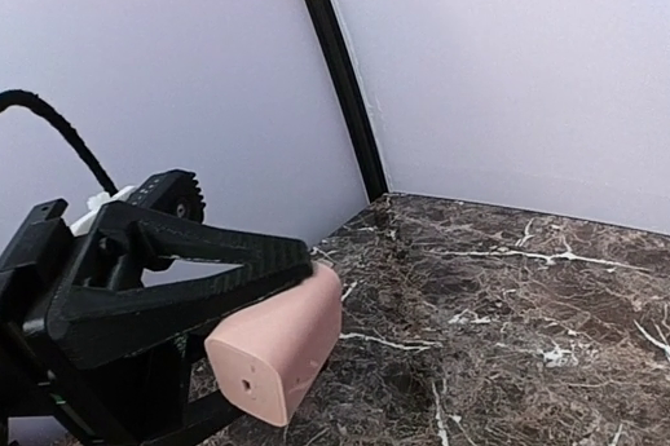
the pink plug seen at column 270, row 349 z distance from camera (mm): 125
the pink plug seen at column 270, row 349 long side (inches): 2
